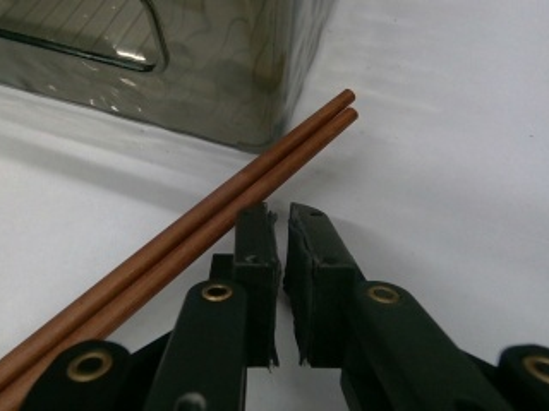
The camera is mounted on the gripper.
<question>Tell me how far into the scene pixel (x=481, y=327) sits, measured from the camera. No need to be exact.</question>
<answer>11 centimetres.</answer>
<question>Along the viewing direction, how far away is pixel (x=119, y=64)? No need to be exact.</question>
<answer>11 centimetres.</answer>
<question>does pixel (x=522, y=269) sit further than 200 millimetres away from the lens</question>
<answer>No.</answer>
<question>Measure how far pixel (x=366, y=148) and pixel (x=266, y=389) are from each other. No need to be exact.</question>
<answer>9 centimetres.</answer>
